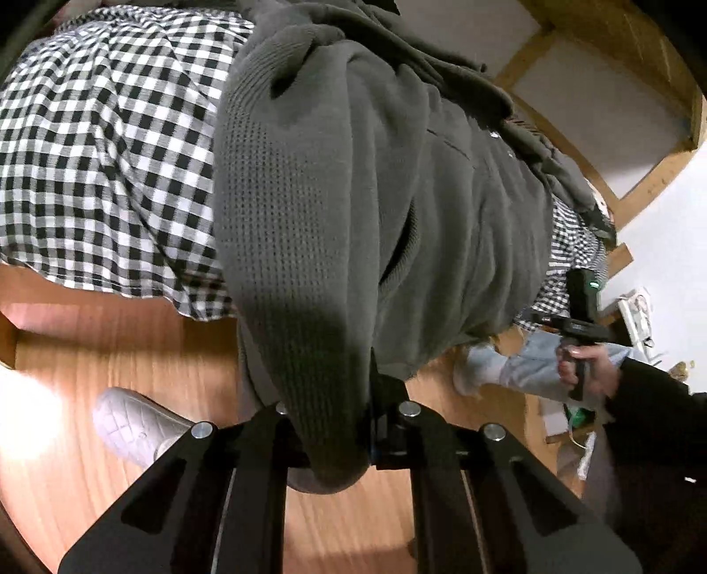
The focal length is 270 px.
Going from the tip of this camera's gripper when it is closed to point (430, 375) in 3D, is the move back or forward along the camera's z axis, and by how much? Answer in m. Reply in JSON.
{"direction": "forward", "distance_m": 0.601}

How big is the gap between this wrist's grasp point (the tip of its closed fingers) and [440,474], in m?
0.081

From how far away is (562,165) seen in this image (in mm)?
439

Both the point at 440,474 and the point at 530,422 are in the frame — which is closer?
the point at 440,474

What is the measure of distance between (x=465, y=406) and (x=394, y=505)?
38.0 cm

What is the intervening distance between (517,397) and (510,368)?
394mm

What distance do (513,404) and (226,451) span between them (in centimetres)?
108.1

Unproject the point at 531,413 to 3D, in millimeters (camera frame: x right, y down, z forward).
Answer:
(760, 498, 863)

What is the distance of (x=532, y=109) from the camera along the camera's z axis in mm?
1076

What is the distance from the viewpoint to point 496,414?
76.8cm

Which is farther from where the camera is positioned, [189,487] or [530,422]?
[530,422]

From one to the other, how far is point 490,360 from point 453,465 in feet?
2.419

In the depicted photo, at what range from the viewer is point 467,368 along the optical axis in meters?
0.720

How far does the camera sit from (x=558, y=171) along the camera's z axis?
0.448 metres

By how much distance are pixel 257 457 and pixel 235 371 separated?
0.545m

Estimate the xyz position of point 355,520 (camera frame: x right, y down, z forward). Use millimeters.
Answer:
(12, 503, 446)

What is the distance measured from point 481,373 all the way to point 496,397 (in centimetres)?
23.3

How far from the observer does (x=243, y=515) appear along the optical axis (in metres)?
0.040

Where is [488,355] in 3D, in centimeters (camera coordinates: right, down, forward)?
(39.8, 17.7, 69.4)

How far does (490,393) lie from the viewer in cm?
80.3

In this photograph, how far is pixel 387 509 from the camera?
48.2 centimetres

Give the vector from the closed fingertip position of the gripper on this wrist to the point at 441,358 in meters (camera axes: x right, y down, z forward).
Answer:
(0.283, 0.164, 0.653)

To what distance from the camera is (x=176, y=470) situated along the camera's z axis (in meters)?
0.049

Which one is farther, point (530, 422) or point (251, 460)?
point (530, 422)

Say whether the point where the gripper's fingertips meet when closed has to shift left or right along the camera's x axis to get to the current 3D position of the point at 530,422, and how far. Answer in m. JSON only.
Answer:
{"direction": "right", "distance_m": 0.743}
